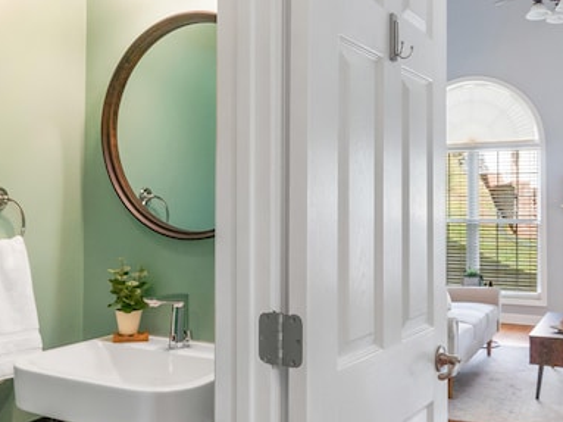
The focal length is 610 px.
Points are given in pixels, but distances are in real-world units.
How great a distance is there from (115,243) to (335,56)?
3.72ft

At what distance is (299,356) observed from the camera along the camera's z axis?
3.46 feet

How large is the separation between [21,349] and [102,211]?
19.4 inches

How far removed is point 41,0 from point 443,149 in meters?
1.30

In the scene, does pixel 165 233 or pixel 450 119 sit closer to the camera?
pixel 165 233

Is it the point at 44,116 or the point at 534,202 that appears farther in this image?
the point at 534,202

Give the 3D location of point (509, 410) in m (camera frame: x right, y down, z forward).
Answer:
(1.42, 1.25, 3.78)

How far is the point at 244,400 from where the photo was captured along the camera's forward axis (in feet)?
3.62

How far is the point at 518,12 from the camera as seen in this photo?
657 centimetres

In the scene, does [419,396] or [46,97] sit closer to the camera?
[419,396]

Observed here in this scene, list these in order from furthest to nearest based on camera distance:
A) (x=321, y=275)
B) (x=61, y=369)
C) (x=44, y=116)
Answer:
(x=44, y=116) > (x=61, y=369) > (x=321, y=275)

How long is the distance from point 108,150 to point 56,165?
0.55 ft

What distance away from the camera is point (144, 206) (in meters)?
1.92

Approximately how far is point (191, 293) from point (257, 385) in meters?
0.74

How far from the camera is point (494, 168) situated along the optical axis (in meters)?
6.95

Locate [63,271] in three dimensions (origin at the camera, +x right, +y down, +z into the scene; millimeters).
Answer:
(-704, 195, 1994)

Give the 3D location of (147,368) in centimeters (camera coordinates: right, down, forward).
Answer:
(-38, 44, 174)

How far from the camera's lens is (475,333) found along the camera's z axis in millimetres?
4180

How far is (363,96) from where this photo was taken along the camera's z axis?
1242mm

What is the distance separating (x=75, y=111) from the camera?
2024 mm

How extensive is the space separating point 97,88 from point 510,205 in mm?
5813

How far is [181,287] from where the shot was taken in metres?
1.82

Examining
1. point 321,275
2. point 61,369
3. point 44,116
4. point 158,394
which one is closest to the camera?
point 321,275
